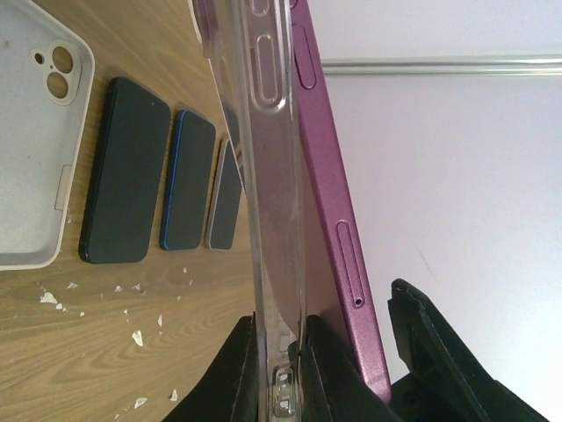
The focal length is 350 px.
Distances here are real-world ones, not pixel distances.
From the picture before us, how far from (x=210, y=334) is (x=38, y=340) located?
0.269m

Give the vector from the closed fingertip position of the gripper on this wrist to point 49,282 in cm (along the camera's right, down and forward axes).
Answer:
(-15.7, 1.2, 13.7)

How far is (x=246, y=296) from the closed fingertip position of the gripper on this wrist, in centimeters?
51.6

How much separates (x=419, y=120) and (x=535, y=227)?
1.008 ft

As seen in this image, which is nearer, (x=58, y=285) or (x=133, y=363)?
(x=58, y=285)

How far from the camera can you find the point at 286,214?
2.79 inches

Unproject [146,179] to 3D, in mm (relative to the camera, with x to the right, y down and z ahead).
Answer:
(-117, -31, 302)

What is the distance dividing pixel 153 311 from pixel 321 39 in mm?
616

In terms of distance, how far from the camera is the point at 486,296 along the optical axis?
67.0 centimetres

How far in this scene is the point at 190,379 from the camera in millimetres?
436

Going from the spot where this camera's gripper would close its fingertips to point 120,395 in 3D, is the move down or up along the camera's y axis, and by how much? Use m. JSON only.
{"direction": "down", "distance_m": 0.131}

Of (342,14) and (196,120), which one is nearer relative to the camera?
(196,120)

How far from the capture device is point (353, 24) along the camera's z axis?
64.0cm

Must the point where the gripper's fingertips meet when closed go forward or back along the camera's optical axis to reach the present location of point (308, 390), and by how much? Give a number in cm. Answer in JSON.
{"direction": "back", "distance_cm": 3.4}

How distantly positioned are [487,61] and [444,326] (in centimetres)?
77.2

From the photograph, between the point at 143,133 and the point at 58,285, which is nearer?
the point at 58,285

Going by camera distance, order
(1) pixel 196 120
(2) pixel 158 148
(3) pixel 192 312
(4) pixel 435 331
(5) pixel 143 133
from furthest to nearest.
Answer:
(3) pixel 192 312, (1) pixel 196 120, (2) pixel 158 148, (5) pixel 143 133, (4) pixel 435 331

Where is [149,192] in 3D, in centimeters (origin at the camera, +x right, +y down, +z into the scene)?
(-11.7, -2.0, 30.9)

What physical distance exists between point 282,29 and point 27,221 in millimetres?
214

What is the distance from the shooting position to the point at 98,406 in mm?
287

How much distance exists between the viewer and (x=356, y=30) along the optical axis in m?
0.657

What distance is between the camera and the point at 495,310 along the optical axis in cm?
66.3

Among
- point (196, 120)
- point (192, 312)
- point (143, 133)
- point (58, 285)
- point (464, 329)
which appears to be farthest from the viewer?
point (464, 329)

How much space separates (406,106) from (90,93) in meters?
0.663

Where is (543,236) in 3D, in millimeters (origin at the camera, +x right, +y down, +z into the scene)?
(506, 41, 652)

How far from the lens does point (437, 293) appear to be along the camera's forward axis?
2.277ft

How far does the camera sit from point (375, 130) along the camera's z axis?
0.758 metres
